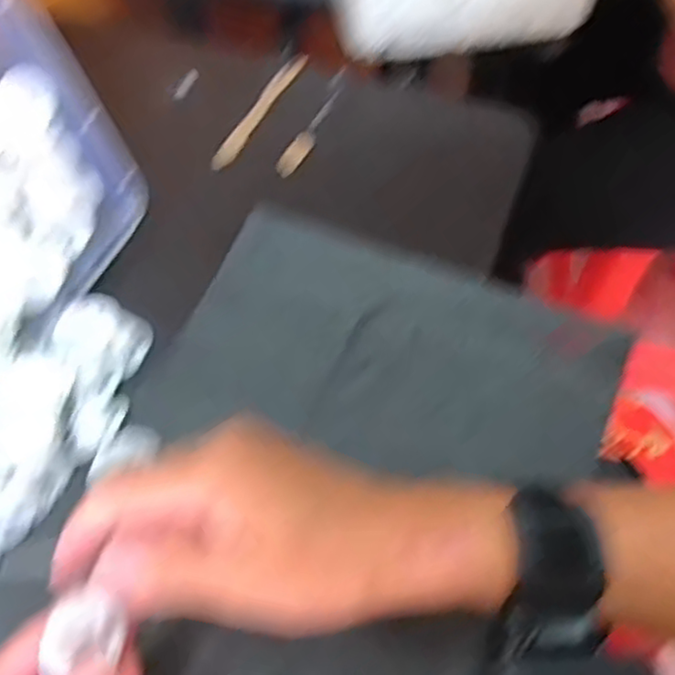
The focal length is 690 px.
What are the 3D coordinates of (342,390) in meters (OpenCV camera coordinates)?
(0.003, 0.031, 0.403)

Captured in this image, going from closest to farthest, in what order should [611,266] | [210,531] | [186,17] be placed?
[210,531] < [186,17] < [611,266]

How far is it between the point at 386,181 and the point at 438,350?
250 millimetres

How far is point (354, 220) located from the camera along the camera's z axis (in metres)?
0.615

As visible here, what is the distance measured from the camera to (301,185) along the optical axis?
0.613 m

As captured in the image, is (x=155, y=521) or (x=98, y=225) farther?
(x=98, y=225)

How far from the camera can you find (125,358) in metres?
0.417

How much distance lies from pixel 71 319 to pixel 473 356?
23.7cm

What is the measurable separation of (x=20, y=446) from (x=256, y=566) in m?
0.195

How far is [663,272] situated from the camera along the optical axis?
138.1 centimetres

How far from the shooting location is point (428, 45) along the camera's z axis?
59.0 cm

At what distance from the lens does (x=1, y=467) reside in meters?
0.362

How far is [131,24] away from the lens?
0.742m

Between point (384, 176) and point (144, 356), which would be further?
point (384, 176)

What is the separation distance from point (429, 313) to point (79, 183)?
0.769 feet

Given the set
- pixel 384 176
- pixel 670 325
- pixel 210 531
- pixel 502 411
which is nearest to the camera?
pixel 210 531

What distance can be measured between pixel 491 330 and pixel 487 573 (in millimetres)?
182

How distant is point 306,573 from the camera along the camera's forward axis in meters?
0.239

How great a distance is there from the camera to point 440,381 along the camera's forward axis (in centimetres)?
39.8

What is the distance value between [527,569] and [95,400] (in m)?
0.259

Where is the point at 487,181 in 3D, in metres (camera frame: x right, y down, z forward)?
(0.127, -0.132, 0.583)

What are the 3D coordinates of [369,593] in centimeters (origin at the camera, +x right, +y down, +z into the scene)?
(1.1, 8.9, 24.0)
